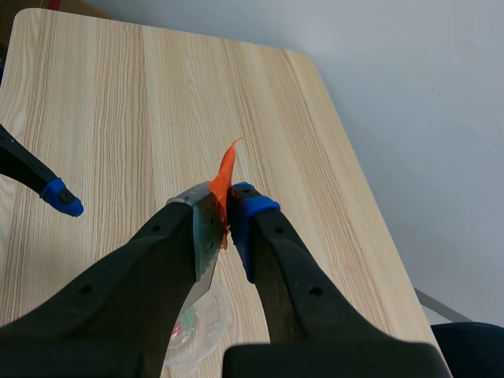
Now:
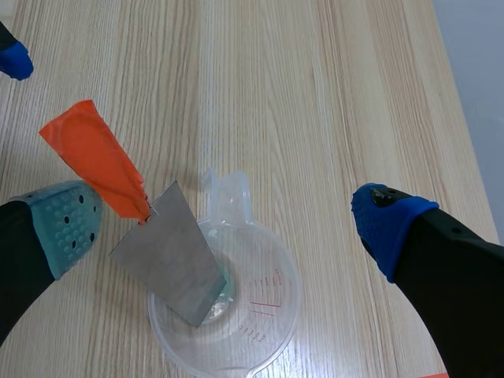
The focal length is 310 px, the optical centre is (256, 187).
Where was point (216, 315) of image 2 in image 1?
[183, 341]
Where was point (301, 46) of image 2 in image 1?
[227, 137]
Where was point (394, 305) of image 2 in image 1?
hidden
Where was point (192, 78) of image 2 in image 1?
[149, 175]
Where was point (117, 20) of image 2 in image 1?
[92, 144]
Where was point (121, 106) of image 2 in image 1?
[100, 203]
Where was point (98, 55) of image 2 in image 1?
[80, 170]
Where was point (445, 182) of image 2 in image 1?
[349, 217]
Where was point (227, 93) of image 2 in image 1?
[175, 181]
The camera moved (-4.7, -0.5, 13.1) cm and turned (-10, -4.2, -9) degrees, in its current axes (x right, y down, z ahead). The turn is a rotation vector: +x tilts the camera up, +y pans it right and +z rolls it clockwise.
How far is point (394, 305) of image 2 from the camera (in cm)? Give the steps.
In image 1: hidden, so can't triangulate
Estimated depth ~ 31.6 cm
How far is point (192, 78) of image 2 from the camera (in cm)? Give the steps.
In image 1: (149, 175)
Lens distortion: small
Without the rotation = (149, 175) rotated by (10, 4.2, 9) degrees = (179, 106)
Parallax in y = 106 - 78 = 28 px
Pixels from centre = 106 - 187 = -81 px
Depth = (focal length * move down - pixels from centre * move ahead) / parallax = (310 * (-0.5) - (-81) * 13.1) / 28 = (-155 - (-1061.1)) / 28 = 906.1 / 28 = 32.4 cm
